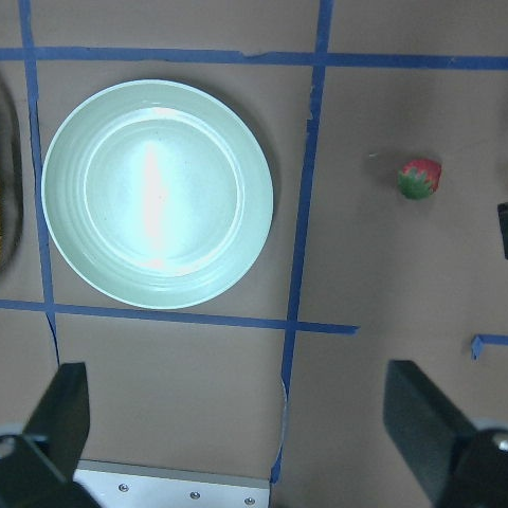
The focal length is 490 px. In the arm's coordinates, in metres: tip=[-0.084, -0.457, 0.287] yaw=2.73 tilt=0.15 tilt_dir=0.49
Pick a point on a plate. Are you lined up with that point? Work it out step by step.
Plate: pixel (157, 195)
Where the gripper would land: (250, 195)
Offset right in the image ≈ -0.081 m
Offset up in the image ≈ -0.002 m
Image right, in the arm's axes = (cos(yaw), sin(yaw)) = (cos(2.73), sin(2.73)) = (-0.916, 0.400)
Image up, in the arm's axes = (-sin(yaw), cos(yaw)) = (-0.400, -0.916)
Move = offset right * image right + offset up * image up = -0.081 * (-0.916, 0.400) + (-0.002) * (-0.400, -0.916) = (0.075, -0.031) m
New position = tip + move = (-0.084, -0.457) + (0.075, -0.031) = (-0.009, -0.488) m
Distance to move = sqrt(0.075^2 + (-0.031)^2) = 0.081 m
Lined up (within 0.02 m)? 0.081 >= 0.02, so no
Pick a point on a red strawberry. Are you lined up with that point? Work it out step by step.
Red strawberry: pixel (418, 177)
Where the gripper would land: (250, 195)
Offset right in the image ≈ 0.131 m
Offset up in the image ≈ 0.017 m
Image right, in the arm's axes = (cos(yaw), sin(yaw)) = (cos(2.73), sin(2.73)) = (-0.916, 0.400)
Image up, in the arm's axes = (-sin(yaw), cos(yaw)) = (-0.400, -0.916)
Move = offset right * image right + offset up * image up = 0.131 * (-0.916, 0.400) + 0.017 * (-0.400, -0.916) = (-0.127, 0.037) m
New position = tip + move = (-0.084, -0.457) + (-0.127, 0.037) = (-0.211, -0.420) m
Distance to move = sqrt((-0.127)^2 + 0.037^2) = 0.132 m
Lined up (within 0.02 m)? 0.132 >= 0.02, so no
